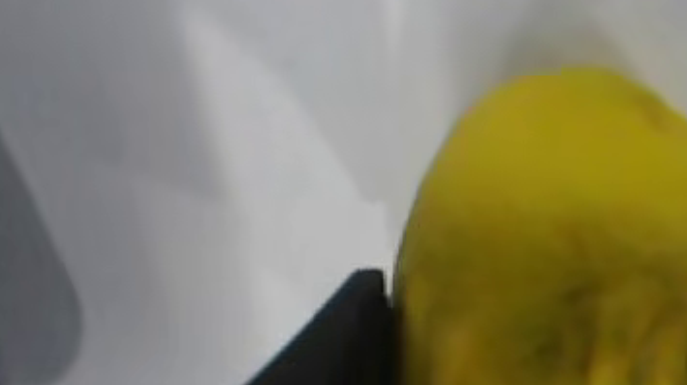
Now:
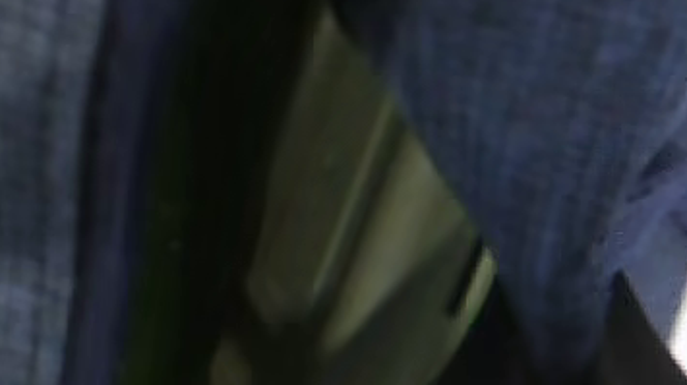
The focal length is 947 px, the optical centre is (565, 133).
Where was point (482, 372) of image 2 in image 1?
on the gripper
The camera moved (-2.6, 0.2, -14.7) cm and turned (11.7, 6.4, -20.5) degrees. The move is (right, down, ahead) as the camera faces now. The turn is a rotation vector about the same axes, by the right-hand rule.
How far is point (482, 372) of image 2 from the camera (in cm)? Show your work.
Match in image 1: it moves with the camera, so can't triangulate
Depth by eye: about 9.3 cm
